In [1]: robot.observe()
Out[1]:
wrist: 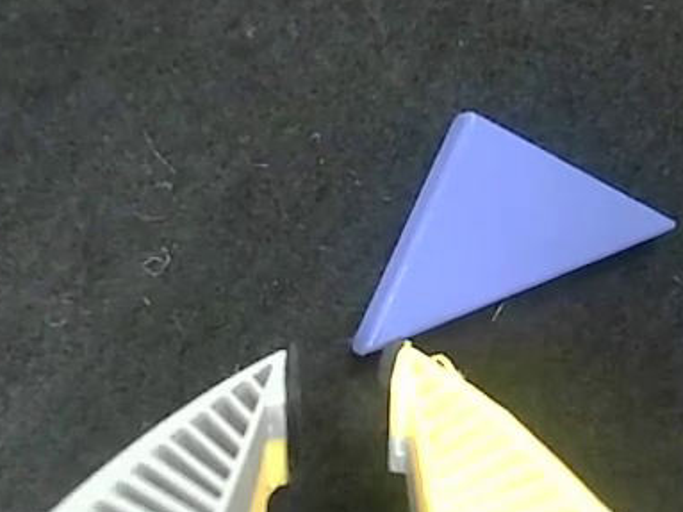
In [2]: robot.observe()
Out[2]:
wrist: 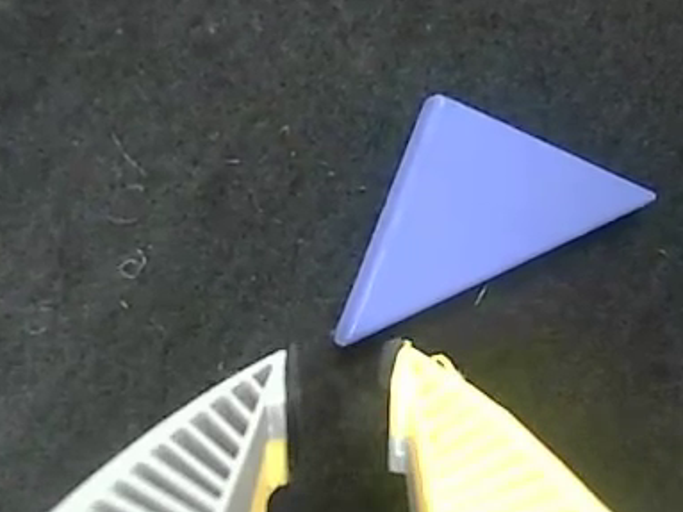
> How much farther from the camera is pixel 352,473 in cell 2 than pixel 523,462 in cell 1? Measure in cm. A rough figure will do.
4 centimeters.
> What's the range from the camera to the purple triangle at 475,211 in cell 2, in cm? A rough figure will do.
15 centimeters.
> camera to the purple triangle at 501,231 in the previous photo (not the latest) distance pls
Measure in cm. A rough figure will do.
15 centimeters.
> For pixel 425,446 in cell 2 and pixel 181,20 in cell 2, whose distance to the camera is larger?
Pixel 181,20 in cell 2.
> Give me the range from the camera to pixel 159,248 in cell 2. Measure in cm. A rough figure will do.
14 centimeters.
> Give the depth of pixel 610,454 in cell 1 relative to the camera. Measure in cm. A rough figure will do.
16 centimeters.
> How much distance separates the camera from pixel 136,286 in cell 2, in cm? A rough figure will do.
14 centimeters.
